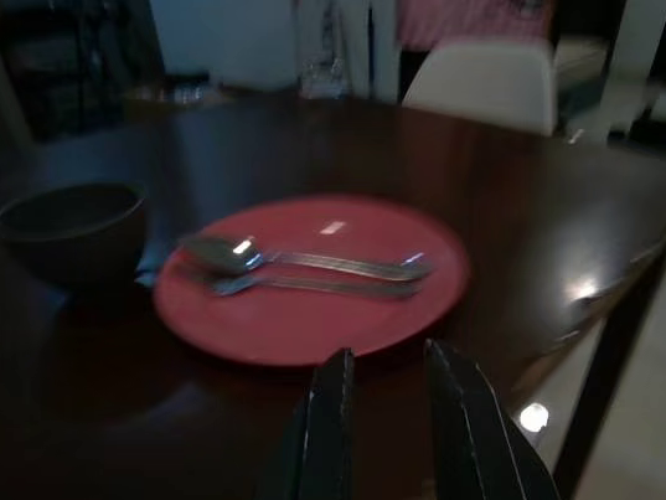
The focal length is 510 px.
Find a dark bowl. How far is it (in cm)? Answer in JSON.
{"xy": [78, 236], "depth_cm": 36.4}
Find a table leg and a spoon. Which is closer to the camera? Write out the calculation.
Table leg: at (621, 329), depth: about 66.8 cm
Spoon: at (231, 257), depth: about 40.2 cm
Depths: 40.2 < 66.8
Answer: spoon
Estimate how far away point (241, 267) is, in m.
0.40
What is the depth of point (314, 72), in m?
0.91
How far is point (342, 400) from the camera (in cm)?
8.9
